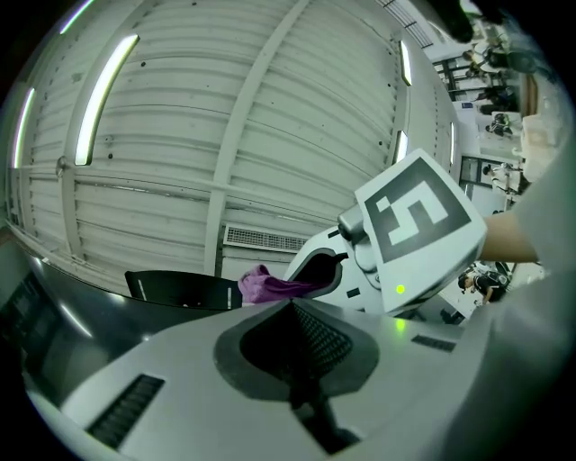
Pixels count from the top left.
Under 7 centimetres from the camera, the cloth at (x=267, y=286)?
No.

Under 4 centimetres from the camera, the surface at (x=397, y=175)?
No.

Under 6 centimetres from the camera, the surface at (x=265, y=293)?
No.

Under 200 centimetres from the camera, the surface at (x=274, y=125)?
Yes.

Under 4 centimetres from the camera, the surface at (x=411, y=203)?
No.

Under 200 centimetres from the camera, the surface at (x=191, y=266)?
Yes.

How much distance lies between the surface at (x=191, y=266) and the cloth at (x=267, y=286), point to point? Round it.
About 153 centimetres.

